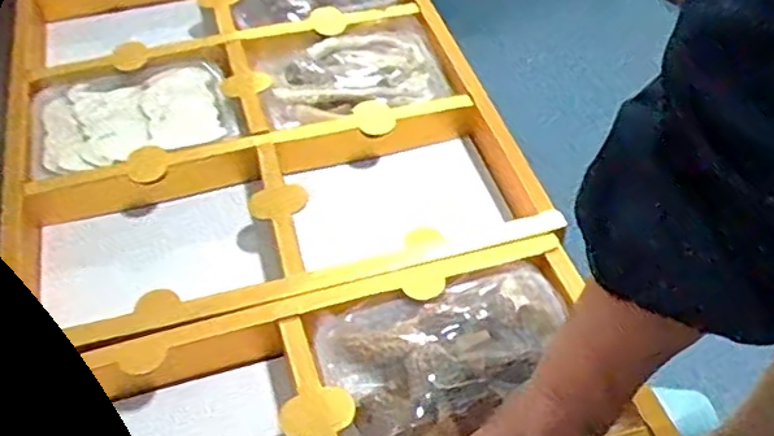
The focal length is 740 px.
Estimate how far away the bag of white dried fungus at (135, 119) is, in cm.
64.0
